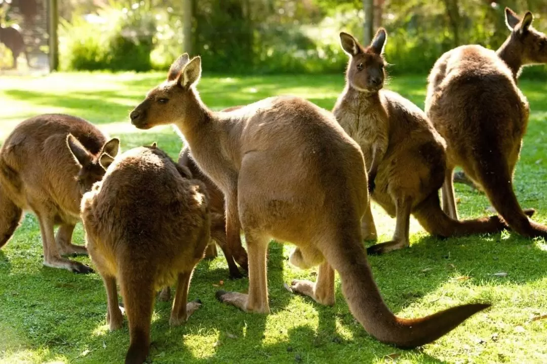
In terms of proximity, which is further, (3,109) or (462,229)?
(3,109)

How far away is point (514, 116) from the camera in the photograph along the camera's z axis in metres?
5.91

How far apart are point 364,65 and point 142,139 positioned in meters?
4.10

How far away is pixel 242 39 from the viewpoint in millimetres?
16359

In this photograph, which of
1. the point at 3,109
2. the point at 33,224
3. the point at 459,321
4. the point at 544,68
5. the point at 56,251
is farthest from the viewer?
the point at 544,68

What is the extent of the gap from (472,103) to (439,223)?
0.97 meters

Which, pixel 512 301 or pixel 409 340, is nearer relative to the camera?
pixel 409 340

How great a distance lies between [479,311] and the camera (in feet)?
11.0

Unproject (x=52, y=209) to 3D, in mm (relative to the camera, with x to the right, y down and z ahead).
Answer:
(-1571, 198, 5445)

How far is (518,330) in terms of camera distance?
3.96 m

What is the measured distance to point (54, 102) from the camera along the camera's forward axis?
11742mm

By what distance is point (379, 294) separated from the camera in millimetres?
3629

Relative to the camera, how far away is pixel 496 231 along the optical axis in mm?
5668

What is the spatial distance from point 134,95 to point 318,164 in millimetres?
8820

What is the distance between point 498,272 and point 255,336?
1.77 metres

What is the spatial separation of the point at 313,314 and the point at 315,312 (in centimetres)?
4

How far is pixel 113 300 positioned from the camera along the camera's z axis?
14.0ft

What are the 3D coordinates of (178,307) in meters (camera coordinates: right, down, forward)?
(-0.53, 0.70, 4.30)

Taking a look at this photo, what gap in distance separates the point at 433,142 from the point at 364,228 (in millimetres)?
860

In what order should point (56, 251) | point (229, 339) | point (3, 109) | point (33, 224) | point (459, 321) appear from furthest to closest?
point (3, 109) → point (33, 224) → point (56, 251) → point (229, 339) → point (459, 321)

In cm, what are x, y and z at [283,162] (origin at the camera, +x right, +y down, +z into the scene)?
(6, -11, 412)

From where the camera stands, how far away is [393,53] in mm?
15797

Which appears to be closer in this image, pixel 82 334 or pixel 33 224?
pixel 82 334
